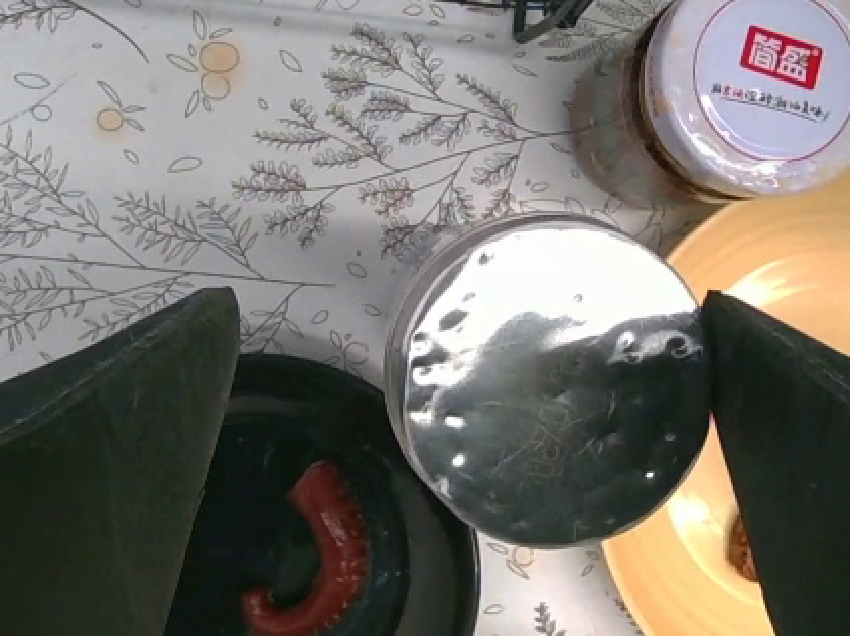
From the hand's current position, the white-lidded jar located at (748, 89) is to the right.
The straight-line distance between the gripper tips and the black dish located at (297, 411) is 14 centimeters.
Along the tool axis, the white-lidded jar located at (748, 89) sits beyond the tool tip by 7 centimeters.
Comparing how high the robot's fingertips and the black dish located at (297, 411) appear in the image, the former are higher.
